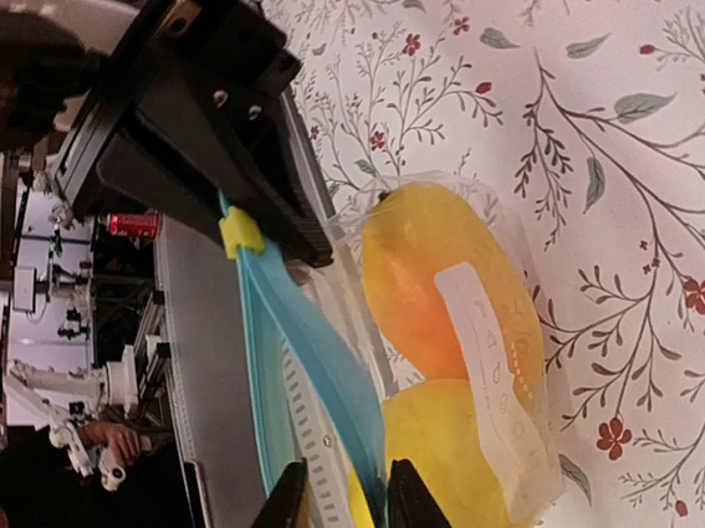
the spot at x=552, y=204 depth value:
19.3 cm
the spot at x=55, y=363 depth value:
285.1 cm
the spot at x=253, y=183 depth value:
12.2 cm
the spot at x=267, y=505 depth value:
7.3 cm
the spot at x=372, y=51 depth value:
31.6 cm
